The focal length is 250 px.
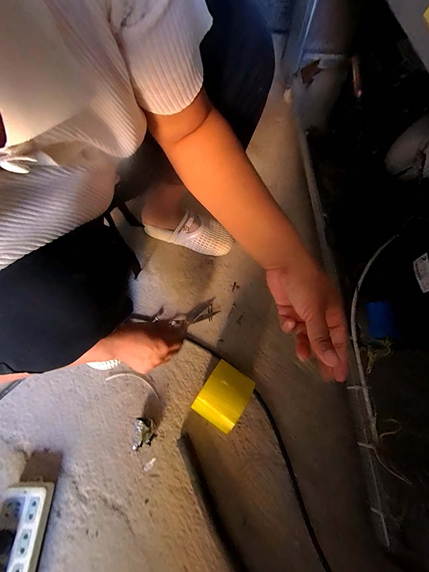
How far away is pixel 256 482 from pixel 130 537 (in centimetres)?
23.6

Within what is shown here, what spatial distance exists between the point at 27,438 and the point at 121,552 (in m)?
0.27

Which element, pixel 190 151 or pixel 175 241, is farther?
pixel 175 241

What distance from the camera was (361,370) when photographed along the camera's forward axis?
44.4 cm

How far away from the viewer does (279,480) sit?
1.566 ft

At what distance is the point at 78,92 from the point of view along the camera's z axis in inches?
5.41

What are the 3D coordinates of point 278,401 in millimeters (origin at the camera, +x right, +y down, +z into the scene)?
(134, 244, 527)

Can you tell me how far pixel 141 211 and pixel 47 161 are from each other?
0.43m

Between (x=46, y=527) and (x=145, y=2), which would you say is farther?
(x=46, y=527)

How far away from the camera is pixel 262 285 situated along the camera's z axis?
25.21 inches

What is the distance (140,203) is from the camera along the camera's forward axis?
0.59m

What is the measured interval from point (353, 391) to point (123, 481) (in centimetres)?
45.1

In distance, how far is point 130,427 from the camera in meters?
0.50

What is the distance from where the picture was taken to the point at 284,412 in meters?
0.52

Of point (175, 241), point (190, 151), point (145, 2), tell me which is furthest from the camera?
point (175, 241)

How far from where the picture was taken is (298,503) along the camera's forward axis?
1.460 ft

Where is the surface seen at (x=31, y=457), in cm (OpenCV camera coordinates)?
(-34.7, 32.5, 47.5)

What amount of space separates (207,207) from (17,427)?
570 mm

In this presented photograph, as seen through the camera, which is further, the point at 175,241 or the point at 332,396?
the point at 175,241

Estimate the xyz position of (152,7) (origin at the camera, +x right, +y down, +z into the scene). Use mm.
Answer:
(-38, -169, 152)

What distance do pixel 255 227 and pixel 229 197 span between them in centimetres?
4.9

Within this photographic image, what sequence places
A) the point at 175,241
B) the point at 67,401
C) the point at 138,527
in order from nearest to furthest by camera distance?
1. the point at 138,527
2. the point at 67,401
3. the point at 175,241

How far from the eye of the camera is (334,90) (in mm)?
886
